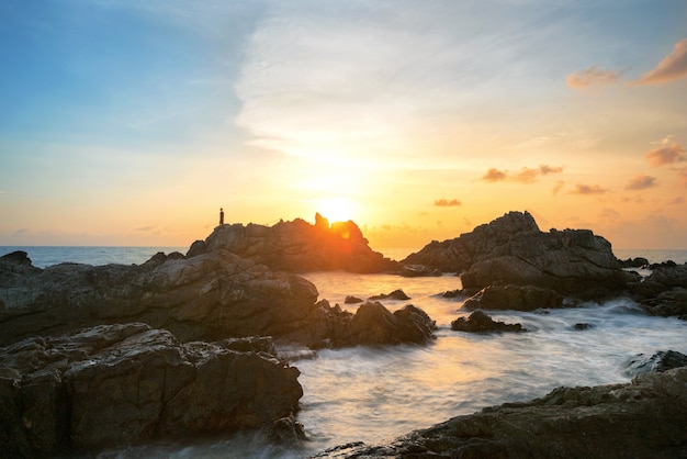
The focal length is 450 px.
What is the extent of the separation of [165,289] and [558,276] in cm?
2951

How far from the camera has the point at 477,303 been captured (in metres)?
29.7

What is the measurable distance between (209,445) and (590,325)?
2179 cm

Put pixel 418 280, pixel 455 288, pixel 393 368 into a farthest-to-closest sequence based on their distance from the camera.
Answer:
pixel 418 280 > pixel 455 288 > pixel 393 368

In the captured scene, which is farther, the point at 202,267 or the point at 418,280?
the point at 418,280

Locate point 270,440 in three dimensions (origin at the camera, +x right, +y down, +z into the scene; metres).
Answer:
(-1.45, 4.21, 8.88)

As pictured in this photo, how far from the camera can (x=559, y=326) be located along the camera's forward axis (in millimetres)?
23609

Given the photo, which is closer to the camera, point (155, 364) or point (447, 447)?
point (447, 447)

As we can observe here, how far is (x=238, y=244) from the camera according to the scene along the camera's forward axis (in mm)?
61219

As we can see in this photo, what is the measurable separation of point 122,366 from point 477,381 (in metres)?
9.99

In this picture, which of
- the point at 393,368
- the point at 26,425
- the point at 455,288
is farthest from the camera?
the point at 455,288

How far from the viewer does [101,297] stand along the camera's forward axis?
674 inches

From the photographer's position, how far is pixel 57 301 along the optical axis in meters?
16.4

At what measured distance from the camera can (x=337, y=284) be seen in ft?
158

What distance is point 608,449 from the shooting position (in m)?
6.22

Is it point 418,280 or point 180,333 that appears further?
point 418,280

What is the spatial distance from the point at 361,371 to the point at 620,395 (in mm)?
8976

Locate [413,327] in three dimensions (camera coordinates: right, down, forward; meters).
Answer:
(3.02, 4.26, 19.34)

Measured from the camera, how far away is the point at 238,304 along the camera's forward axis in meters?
18.1

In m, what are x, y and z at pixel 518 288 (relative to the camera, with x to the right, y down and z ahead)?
(11.46, 3.84, 29.19)

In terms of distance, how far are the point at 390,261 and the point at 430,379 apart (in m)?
58.6

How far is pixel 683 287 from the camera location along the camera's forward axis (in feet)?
103

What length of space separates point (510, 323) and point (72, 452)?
2096 centimetres
